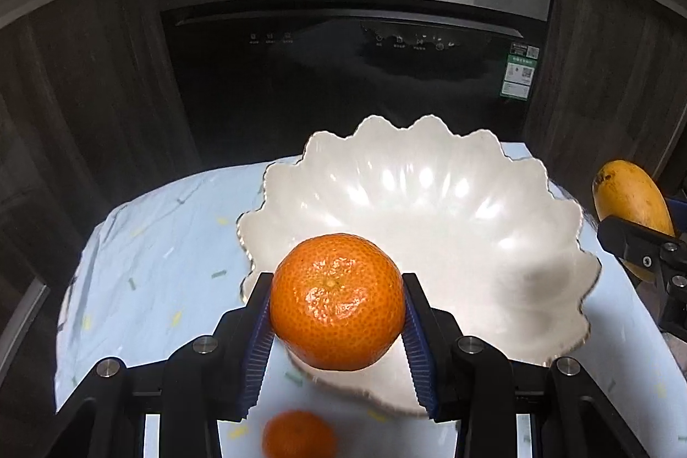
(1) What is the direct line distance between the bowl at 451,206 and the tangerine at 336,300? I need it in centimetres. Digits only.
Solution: 26.8
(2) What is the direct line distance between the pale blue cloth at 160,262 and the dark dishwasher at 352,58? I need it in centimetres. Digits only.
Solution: 36.2
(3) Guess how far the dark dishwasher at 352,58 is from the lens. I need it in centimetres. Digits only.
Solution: 45.3
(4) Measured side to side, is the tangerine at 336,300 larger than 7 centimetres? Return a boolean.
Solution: False
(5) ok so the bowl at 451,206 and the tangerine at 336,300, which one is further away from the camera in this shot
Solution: bowl
